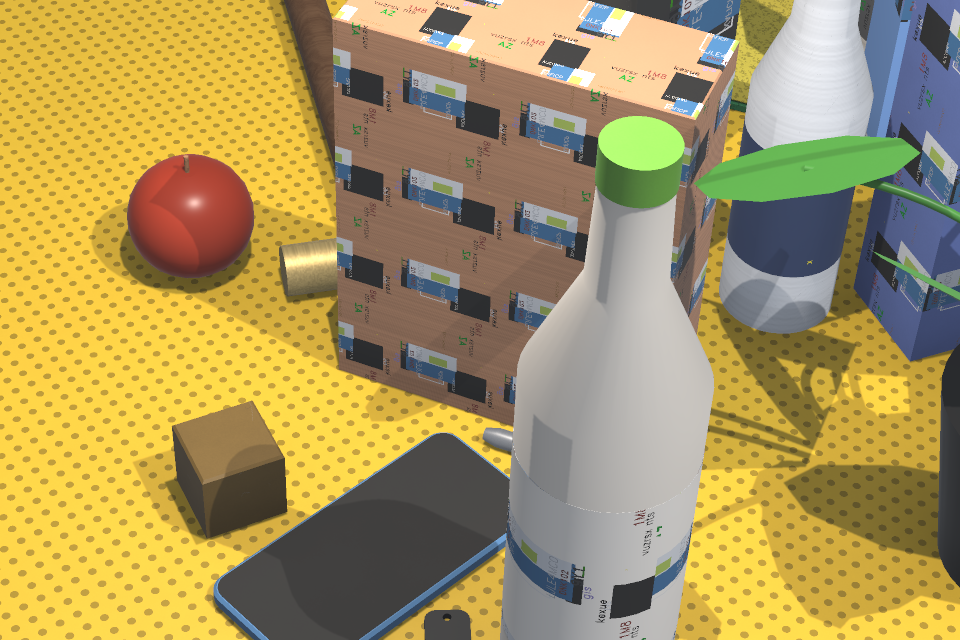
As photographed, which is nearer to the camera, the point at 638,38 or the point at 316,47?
the point at 638,38

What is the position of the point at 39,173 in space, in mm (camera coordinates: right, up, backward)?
(-246, 82, -1167)

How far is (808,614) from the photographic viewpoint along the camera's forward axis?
37.74 inches

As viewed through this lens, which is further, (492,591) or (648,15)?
(648,15)

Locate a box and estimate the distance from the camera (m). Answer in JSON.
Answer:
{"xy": [497, 174], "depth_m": 0.933}

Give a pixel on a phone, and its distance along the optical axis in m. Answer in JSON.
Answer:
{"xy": [374, 549], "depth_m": 0.967}

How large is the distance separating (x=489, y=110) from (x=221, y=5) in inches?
16.70

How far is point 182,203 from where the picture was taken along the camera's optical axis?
1066 mm

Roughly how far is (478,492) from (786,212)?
208 millimetres

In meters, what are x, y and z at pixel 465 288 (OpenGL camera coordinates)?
(-0.007, 0.015, -0.988)

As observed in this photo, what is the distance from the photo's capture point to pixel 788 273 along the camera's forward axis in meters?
1.06

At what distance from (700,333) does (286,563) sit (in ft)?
0.87

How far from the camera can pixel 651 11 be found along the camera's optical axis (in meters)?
1.07

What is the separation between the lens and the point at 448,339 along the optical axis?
1.01m

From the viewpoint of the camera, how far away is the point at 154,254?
107.8 cm

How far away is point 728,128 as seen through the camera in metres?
1.22

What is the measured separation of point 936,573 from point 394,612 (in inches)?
10.06

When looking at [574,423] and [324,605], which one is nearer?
[574,423]

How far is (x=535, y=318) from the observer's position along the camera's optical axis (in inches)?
38.66
